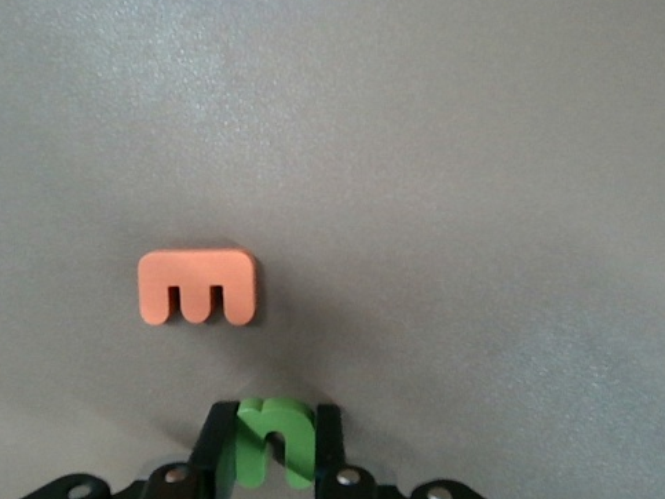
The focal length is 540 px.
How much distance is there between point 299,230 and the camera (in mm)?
150

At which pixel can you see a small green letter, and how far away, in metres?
[278,437], 0.156 metres

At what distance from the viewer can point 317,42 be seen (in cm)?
14.5

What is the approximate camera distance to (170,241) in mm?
149

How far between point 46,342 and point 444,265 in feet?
0.386

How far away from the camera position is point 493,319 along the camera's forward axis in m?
0.155

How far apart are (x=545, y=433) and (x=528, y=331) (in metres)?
0.032

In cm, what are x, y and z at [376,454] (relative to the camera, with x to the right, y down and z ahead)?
(1.3, 6.1, 15.9)

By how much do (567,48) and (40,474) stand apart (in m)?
0.196

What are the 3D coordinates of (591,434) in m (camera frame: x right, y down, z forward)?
(0.076, 0.055, 0.160)

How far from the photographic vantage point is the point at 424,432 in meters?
0.158

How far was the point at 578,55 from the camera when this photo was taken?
0.147 m

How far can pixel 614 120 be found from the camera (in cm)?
15.0

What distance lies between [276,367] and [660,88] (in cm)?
13.2

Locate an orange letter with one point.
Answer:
(197, 287)

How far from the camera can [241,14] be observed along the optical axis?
14.3cm
